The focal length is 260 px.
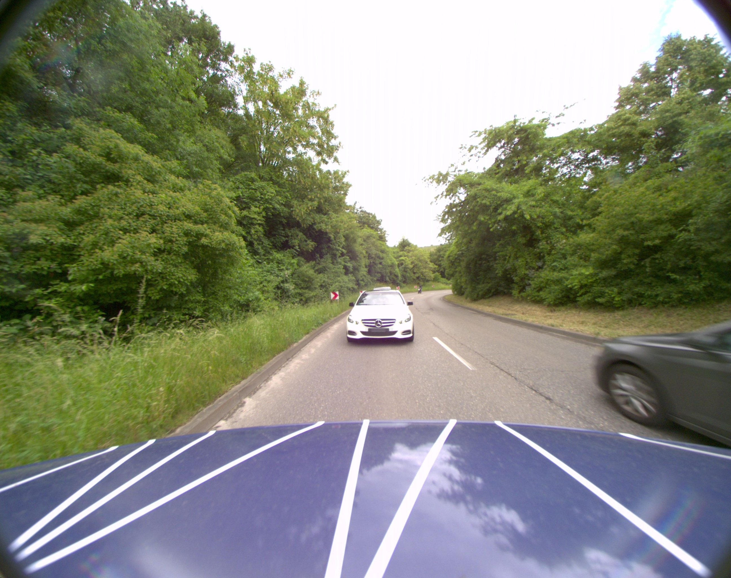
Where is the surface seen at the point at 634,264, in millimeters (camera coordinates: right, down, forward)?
(8691, -896, 8346)

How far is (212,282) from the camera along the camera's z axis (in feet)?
23.6

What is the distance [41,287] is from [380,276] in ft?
140

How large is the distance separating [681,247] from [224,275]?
39.6 ft

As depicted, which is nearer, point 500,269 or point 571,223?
point 571,223

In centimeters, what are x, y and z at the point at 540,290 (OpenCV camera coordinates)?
(813, -7, 1205)

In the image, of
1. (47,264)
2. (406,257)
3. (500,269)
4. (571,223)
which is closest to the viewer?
(47,264)

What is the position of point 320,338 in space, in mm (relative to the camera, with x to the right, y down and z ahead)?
(-1546, 1553, 8617)

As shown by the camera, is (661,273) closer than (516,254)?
Yes

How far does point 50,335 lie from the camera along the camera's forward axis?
403 centimetres

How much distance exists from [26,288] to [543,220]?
16098 mm

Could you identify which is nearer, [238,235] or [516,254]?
[238,235]

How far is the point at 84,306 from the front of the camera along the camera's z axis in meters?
4.51

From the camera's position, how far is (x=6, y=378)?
2042 millimetres

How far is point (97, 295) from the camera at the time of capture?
4.54m

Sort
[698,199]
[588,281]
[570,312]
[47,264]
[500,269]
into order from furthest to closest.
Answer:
[500,269] > [570,312] > [588,281] > [698,199] > [47,264]

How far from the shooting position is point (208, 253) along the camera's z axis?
18.1 ft

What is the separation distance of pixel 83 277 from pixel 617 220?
40.1ft

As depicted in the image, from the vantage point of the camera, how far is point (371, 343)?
756 centimetres

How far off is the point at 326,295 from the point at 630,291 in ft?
45.7

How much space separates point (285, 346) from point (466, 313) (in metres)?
11.8

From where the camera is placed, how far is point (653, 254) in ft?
25.0

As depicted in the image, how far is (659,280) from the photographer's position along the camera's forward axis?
780cm
